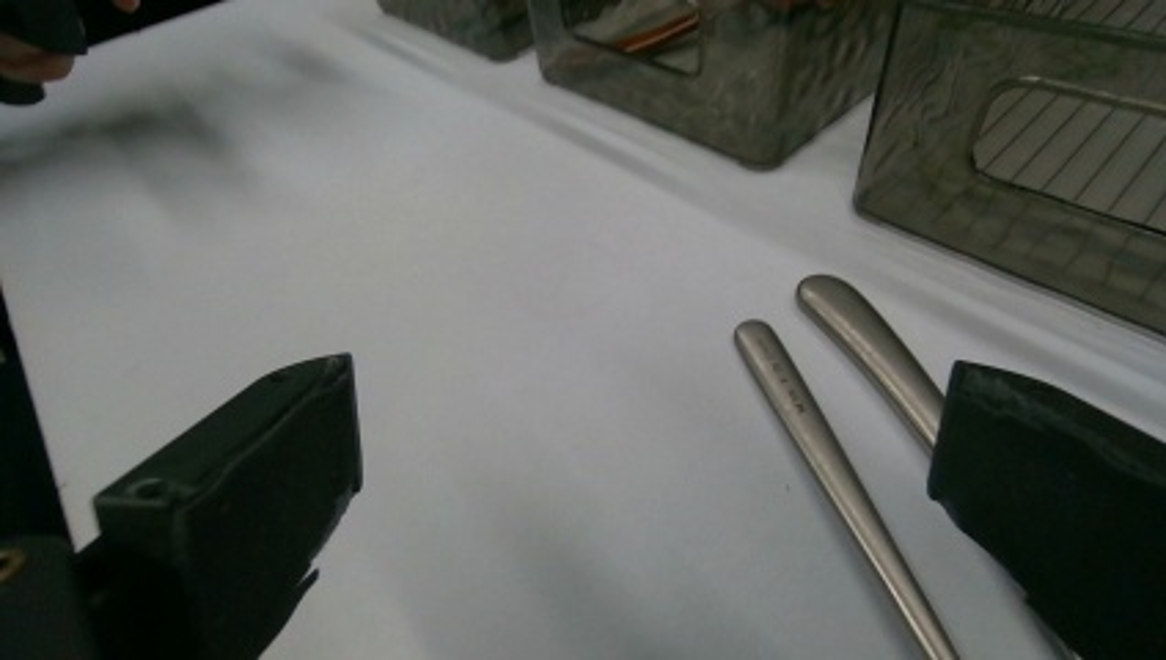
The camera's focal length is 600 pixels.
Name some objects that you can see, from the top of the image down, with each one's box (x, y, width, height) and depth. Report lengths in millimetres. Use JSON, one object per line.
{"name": "transparent gray plastic bin", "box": [855, 0, 311, 333], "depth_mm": 235}
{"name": "transparent gray plastic bin", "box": [531, 0, 363, 168], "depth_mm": 220}
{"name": "silver metal utensil", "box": [798, 275, 280, 385], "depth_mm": 188}
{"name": "silver metal utensil", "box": [734, 322, 223, 338], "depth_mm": 180}

